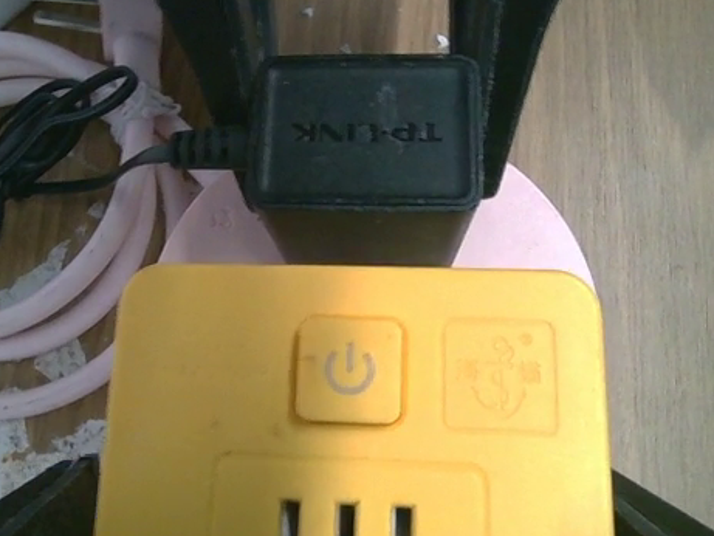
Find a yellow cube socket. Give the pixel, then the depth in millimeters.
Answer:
(352, 426), 68 millimeters

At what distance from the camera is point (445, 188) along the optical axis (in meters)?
0.089

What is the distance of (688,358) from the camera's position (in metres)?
0.158

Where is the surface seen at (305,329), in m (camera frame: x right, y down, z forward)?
(-0.006, 0.007, 0.070)

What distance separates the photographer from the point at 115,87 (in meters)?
0.167

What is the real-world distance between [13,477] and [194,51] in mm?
127

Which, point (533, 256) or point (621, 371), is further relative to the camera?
point (621, 371)

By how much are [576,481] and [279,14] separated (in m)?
0.165

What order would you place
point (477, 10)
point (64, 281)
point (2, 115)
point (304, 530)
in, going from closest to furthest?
point (304, 530) → point (477, 10) → point (64, 281) → point (2, 115)

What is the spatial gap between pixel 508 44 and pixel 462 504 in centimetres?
6.3

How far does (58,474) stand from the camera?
0.264ft

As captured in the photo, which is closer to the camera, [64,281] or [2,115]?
[64,281]

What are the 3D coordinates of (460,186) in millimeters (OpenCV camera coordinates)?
(15, -12, 89)

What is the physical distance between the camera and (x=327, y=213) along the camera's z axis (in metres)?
0.090

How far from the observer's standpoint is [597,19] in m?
0.184

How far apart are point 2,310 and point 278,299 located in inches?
4.68

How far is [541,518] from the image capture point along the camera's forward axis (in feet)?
0.213

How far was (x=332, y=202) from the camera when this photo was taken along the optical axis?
0.289 ft
